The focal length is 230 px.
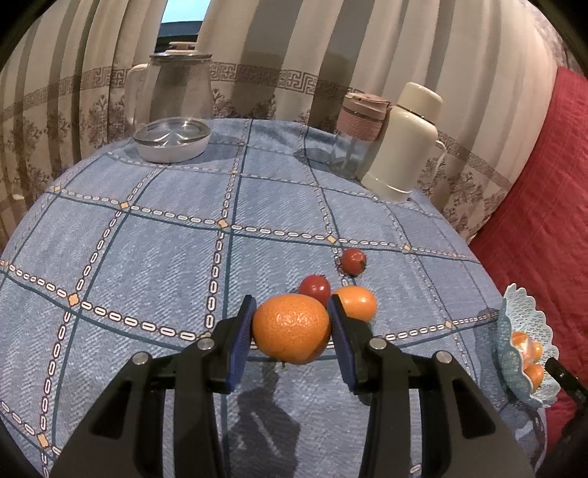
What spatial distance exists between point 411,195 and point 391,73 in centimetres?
33.1

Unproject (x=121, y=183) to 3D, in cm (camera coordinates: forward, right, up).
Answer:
(23.7, -23.2, 8.0)

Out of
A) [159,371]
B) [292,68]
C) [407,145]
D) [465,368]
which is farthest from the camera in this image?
[292,68]

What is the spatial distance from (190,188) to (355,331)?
10.60 inches

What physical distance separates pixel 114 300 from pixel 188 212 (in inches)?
5.19

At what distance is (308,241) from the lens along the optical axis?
25.7cm

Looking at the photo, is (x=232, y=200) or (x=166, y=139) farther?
(x=166, y=139)

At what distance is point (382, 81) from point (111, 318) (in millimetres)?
672

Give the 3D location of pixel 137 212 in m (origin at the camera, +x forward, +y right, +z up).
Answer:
(0.212, -0.175, 0.033)

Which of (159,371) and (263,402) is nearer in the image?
(159,371)

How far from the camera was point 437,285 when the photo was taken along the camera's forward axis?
0.26 m

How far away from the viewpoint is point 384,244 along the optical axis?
0.948 ft

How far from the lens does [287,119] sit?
0.46 meters

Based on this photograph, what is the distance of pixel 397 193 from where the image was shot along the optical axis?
1.360 ft

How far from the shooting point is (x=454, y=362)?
2.25 inches

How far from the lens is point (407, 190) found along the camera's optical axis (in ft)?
1.37

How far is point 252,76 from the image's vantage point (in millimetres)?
441

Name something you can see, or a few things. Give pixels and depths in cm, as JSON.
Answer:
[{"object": "large orange", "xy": [291, 328], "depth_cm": 9.7}, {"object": "curtain", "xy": [294, 54], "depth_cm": 38.0}, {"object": "table", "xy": [147, 258], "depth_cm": 17.8}, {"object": "flask", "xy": [404, 140], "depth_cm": 35.1}]
